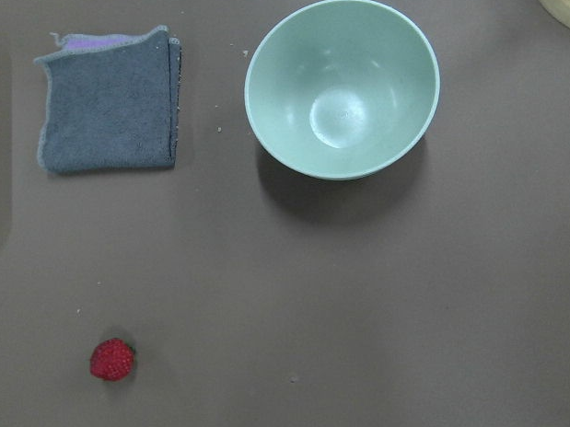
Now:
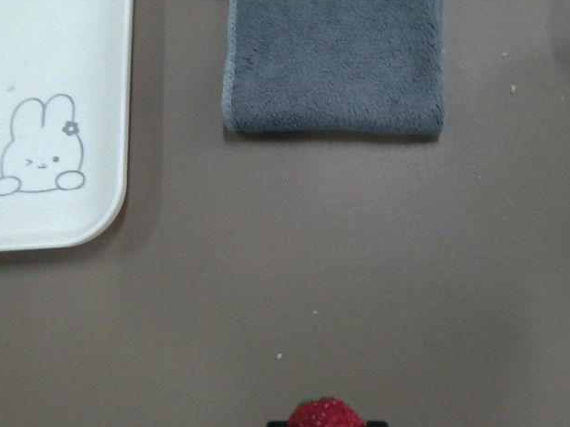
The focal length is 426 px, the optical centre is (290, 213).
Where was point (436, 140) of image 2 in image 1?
[172, 167]
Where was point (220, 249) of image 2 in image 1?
[45, 249]
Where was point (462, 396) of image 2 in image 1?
[178, 325]
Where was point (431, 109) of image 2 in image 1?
[159, 150]
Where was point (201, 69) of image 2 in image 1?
[33, 131]
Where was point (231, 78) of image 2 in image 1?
[43, 139]
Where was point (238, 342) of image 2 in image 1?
[55, 304]
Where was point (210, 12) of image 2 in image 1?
[39, 91]
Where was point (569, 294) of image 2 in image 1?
[242, 260]
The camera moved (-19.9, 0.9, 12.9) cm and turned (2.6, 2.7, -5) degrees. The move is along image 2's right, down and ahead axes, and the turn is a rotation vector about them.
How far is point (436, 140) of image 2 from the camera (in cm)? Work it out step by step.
Same point in image 1: (172, 167)
Lens distortion: small
With the camera's turn undone = (172, 167) rotated by (-2.6, -2.7, 5) degrees = (154, 175)
Disparity in x = 154 - 436 = -282 px
Pixels from centre = 154 - 290 = -136 px
Depth = (focal length · move right - pixels from centre · move ahead) / disparity = (426 · (-19.9) - (-136) · 12.9) / (-282) = (-8477.4 - (-1754.4)) / (-282) = -6723 / (-282) = 23.8 cm
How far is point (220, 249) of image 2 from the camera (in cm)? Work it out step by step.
Same point in image 1: (45, 249)
Lens distortion: small
With the camera's turn undone = (45, 249) rotated by (-2.6, -2.7, 5) degrees = (13, 247)
Disparity in x = 13 - 220 = -207 px
Pixels from centre = 13 - 290 = -277 px
Depth = (focal length · move right - pixels from centre · move ahead) / disparity = (426 · (-19.9) - (-277) · 12.9) / (-207) = (-8477.4 - (-3573.3)) / (-207) = -4904.1 / (-207) = 23.7 cm
